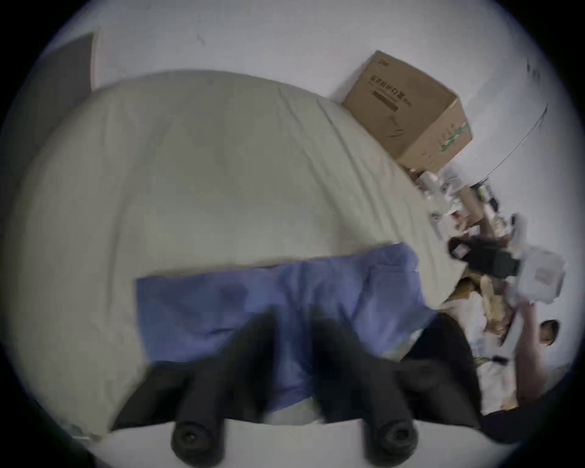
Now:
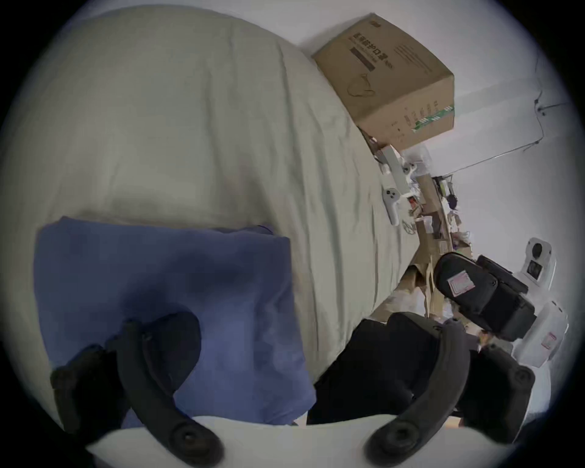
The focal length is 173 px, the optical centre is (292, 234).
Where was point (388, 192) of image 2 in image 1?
[432, 215]
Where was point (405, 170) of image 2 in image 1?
[443, 190]
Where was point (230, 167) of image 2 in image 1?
[346, 219]
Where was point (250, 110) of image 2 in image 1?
[340, 179]
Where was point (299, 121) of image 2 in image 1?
[365, 179]
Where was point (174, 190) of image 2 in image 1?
[327, 234]
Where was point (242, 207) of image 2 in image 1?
[358, 241]
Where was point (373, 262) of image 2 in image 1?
[430, 270]
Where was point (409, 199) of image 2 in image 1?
[453, 215]
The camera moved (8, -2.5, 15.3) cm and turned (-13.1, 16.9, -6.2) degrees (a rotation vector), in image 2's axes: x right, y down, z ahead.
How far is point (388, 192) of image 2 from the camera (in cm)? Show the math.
Same point in image 1: (432, 215)
Lens distortion: too large to triangulate
Depth by eye ≈ 53.4 cm
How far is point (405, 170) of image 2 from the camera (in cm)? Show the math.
Same point in image 1: (443, 190)
Lens distortion: too large to triangulate
Depth by eye ≈ 74.3 cm
